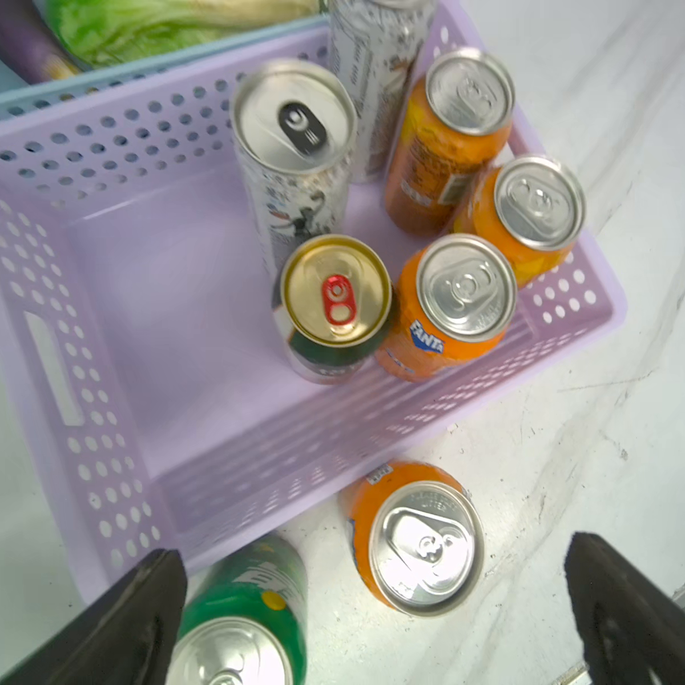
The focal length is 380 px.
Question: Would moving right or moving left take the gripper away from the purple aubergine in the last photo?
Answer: right

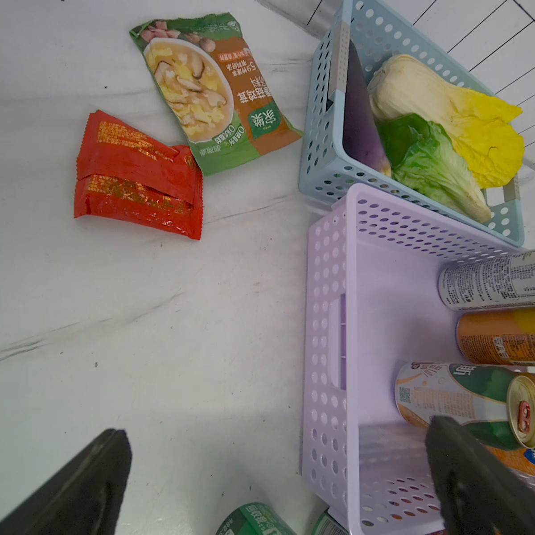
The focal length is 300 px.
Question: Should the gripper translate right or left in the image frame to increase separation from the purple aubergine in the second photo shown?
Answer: left

